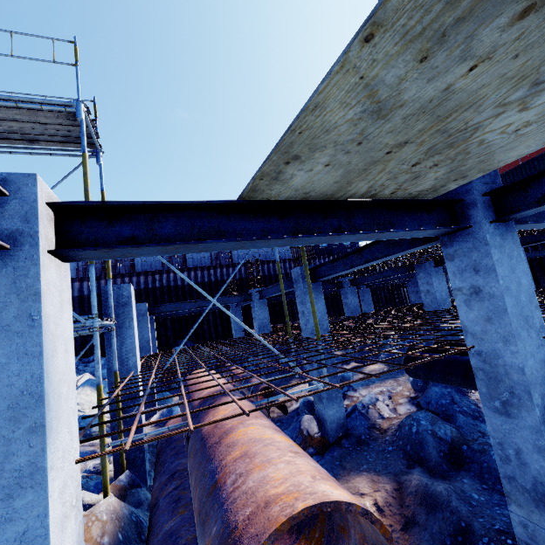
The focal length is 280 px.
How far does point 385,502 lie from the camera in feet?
17.3

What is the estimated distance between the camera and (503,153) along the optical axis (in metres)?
2.41

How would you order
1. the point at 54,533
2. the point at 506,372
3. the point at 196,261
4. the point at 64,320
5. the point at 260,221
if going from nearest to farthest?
the point at 54,533, the point at 64,320, the point at 260,221, the point at 506,372, the point at 196,261

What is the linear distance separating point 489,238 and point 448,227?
0.53m

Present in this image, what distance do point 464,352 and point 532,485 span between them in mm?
4071

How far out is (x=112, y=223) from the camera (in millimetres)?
2245

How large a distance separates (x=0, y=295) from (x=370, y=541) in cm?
314

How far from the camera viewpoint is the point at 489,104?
1.70 metres

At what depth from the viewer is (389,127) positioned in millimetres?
1774

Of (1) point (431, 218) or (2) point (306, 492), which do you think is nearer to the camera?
(2) point (306, 492)

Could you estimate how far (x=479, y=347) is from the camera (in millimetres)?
3606

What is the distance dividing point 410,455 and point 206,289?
695 inches

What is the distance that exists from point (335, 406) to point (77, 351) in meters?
17.8

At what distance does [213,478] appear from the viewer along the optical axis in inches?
104

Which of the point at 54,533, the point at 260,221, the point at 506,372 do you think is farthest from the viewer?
the point at 506,372

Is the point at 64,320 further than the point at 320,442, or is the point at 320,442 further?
the point at 320,442

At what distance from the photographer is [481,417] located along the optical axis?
263 inches

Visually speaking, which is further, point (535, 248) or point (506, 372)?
point (535, 248)

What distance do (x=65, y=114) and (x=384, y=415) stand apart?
33.7 feet

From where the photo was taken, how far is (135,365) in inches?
245

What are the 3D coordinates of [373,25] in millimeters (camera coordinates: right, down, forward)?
(392, -962, 1080)

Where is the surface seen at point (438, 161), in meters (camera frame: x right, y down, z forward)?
(1.41, -0.95, 2.36)

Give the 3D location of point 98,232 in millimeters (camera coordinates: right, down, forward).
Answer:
(-1377, -316, 2199)
